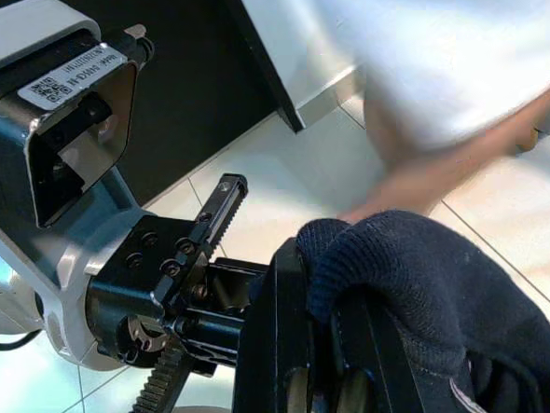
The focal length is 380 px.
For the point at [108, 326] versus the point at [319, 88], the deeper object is the point at [319, 88].
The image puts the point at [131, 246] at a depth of 0.141 metres.
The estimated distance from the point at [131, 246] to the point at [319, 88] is 1.047 metres.
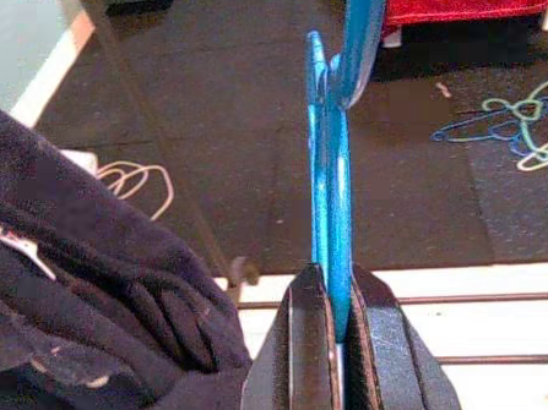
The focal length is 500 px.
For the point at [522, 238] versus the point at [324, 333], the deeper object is the point at [522, 238].
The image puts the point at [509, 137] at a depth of 1.201 metres.
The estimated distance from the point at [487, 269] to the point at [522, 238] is 0.112 metres.
